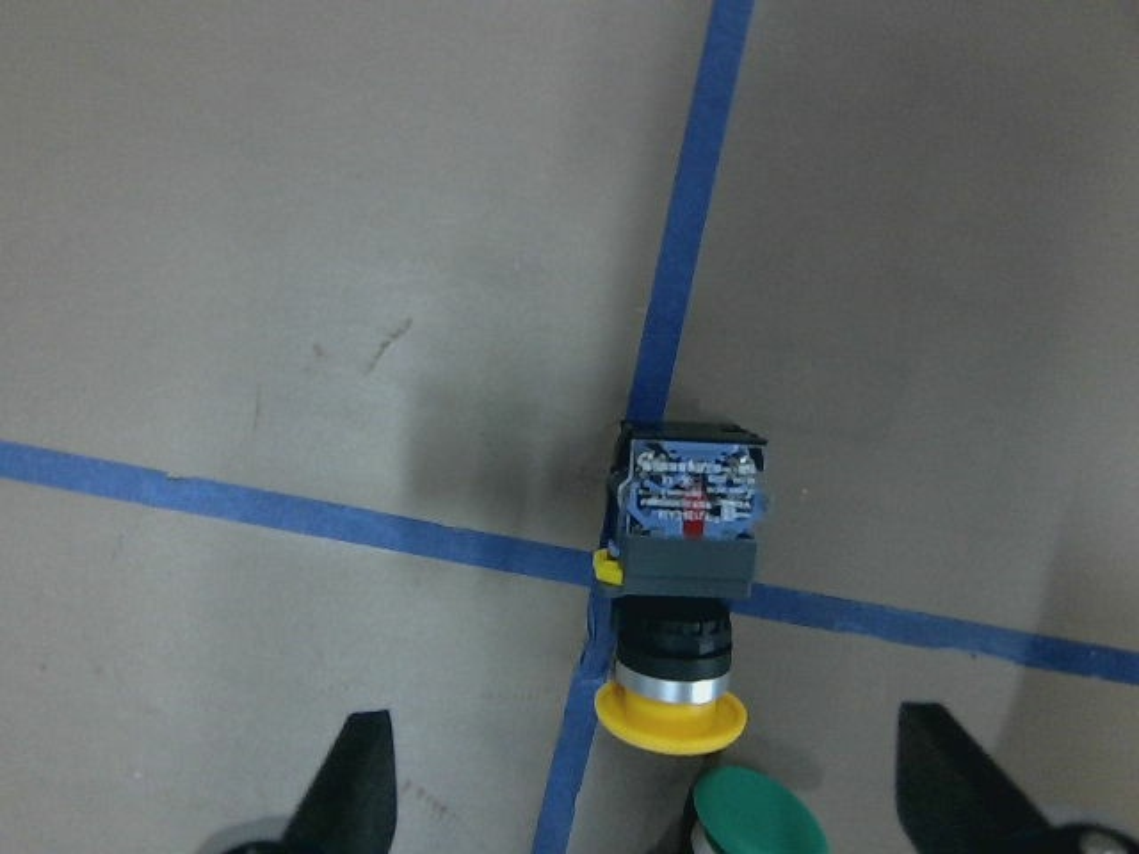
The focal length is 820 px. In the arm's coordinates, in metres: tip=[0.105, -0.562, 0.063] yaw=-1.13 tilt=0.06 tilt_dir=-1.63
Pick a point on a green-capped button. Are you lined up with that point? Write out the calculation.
Green-capped button: at (750, 817)
Going straight down, the gripper lands at: (615, 634)
Error right in the picture ≈ 0.035 m
Error up in the picture ≈ -0.053 m
Picture right, in the arm's axes = (cos(yaw), sin(yaw)) = (cos(-1.13), sin(-1.13)) = (0.427, -0.904)
Picture up, in the arm's axes = (-sin(yaw), cos(yaw)) = (0.904, 0.427)
Move = error right × picture right + error up × picture up = 0.035 × (0.427, -0.904) + (-0.053) × (0.904, 0.427) = (-0.033, -0.054) m
Target = tip + move = (0.105, -0.562) + (-0.033, -0.054) = (0.072, -0.616) m
Length of the move = √((-0.033)² + (-0.054)²) = 0.063 m
Lined up (within 0.02 m)? 0.063 ≥ 0.02, so no
